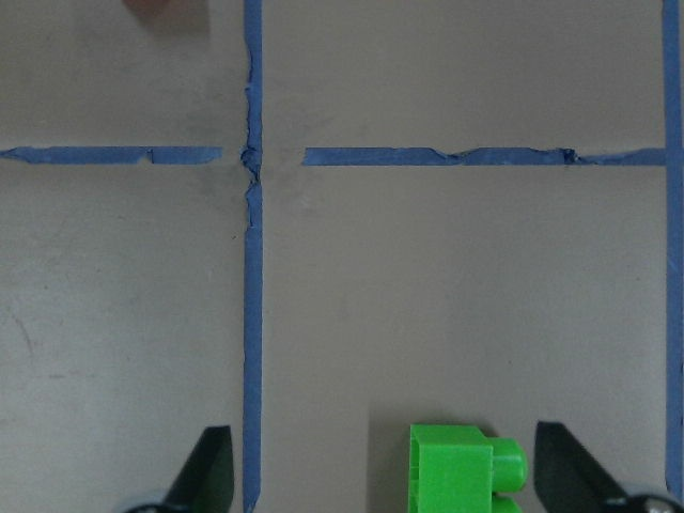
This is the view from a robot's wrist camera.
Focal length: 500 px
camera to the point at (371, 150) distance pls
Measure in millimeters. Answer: 282 millimeters
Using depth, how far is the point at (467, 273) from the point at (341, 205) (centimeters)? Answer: 8.1 centimeters
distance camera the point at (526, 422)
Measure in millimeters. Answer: 283 millimeters
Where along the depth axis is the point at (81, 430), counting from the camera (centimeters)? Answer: 28.1 centimeters
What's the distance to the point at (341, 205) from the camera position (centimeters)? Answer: 28.2 centimeters
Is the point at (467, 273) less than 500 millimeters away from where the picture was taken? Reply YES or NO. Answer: YES
